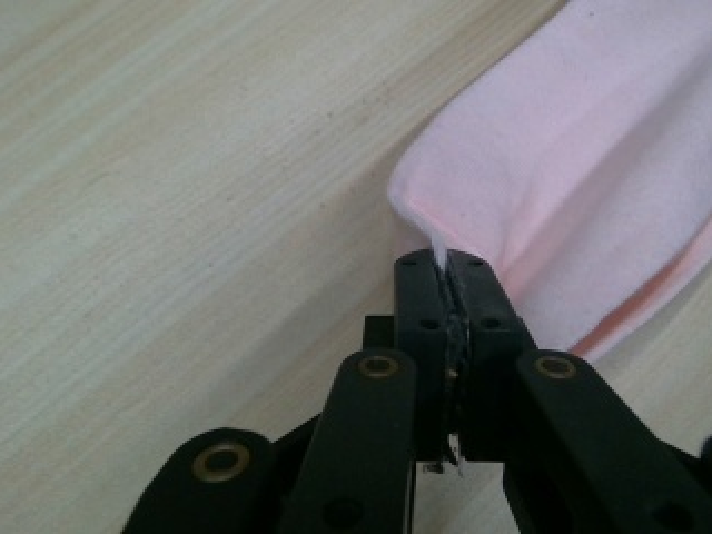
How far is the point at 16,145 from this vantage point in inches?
5.48

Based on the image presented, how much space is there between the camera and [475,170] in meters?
0.129

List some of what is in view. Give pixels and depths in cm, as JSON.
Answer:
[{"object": "sock", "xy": [615, 143], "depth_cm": 13.3}]

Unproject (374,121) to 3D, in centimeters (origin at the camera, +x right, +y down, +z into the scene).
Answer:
(0.6, -4.4, 14.5)

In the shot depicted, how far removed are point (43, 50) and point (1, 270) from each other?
0.065 meters

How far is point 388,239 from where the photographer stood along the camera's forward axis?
5.27 inches

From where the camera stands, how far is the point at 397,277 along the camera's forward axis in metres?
0.096

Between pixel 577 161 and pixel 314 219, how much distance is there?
0.076m

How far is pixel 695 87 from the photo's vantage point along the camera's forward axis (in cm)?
13.8

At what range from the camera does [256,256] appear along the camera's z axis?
13.4 centimetres

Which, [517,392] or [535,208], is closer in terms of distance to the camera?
[517,392]

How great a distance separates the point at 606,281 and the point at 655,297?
0.020m

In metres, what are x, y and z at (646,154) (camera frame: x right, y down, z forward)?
(0.084, -0.032, 0.132)

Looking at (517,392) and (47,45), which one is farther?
(47,45)

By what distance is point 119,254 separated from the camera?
13.3cm

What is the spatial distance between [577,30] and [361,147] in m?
0.078

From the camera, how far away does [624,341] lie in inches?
4.92
